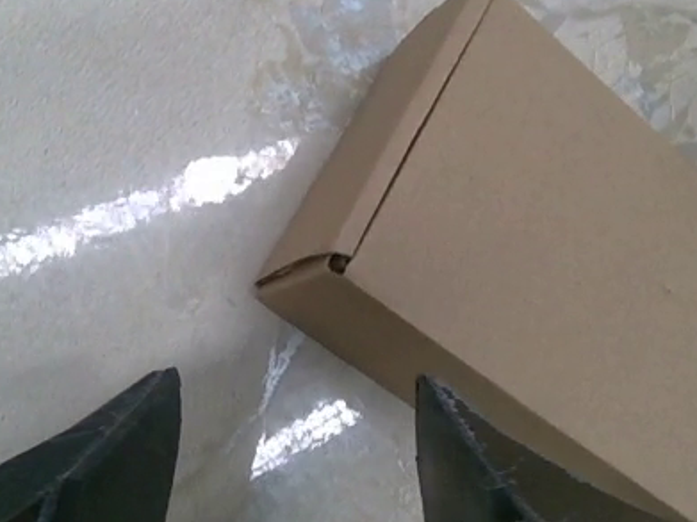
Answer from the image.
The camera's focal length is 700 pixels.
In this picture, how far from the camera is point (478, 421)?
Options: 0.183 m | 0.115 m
0.115 m

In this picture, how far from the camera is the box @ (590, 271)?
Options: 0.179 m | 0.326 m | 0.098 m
0.179 m

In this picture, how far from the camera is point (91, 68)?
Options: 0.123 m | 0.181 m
0.181 m

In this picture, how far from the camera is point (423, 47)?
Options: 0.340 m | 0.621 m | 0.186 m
0.186 m

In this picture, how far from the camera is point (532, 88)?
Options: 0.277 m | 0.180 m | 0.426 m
0.180 m

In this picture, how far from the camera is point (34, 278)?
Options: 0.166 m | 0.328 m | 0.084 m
0.166 m

